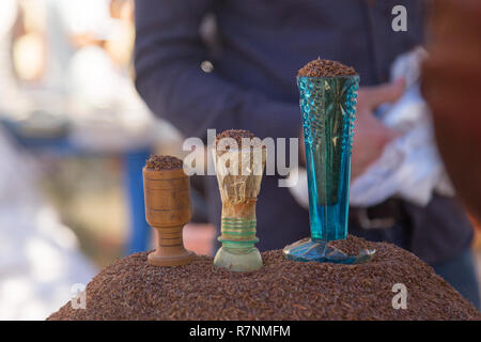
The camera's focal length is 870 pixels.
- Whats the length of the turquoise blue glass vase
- ~7.4 inches.
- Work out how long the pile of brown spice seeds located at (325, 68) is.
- ~2.2 inches.
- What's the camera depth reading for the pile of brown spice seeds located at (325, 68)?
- ~34.5 inches.
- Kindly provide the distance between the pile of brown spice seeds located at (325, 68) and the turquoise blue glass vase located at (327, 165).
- ~3.9 inches.
